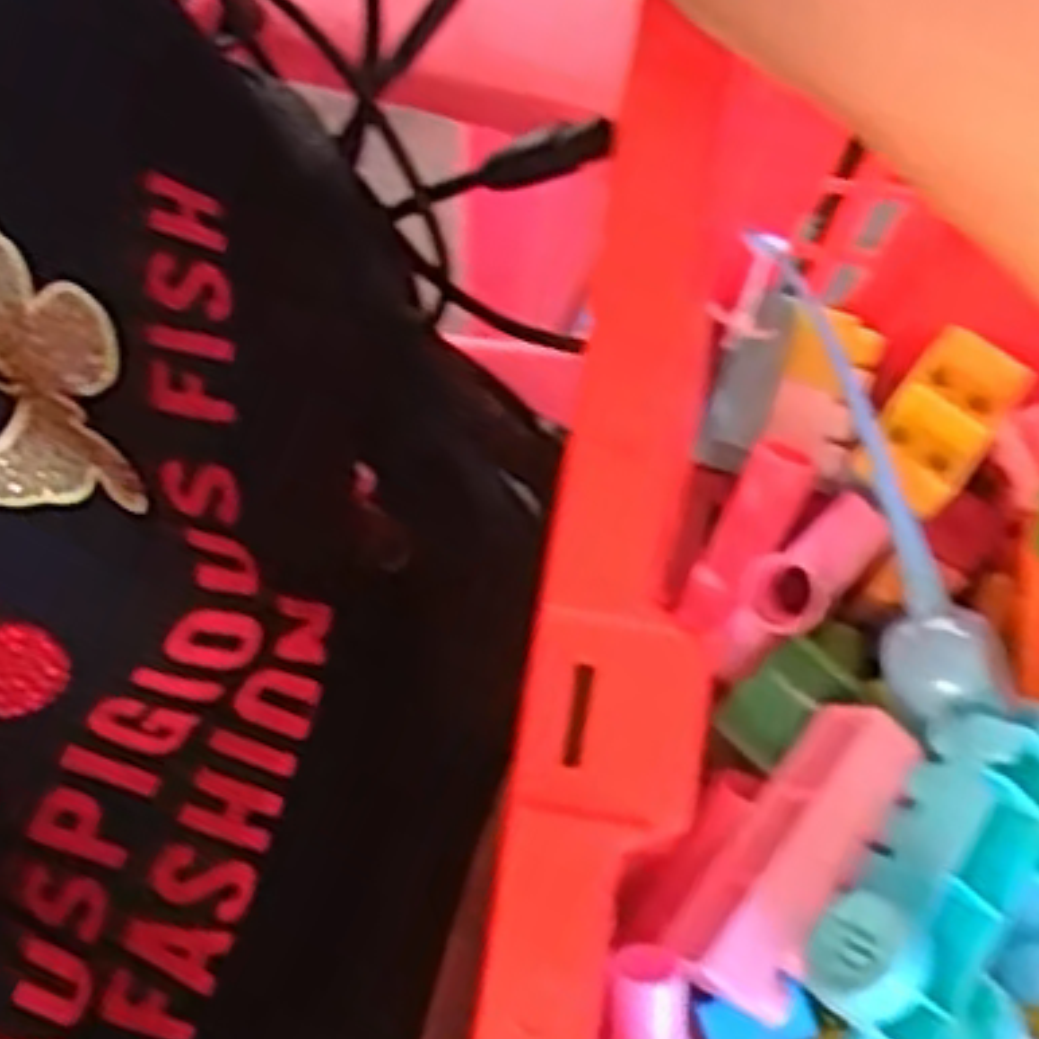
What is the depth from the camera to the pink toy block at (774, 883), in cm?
33.5
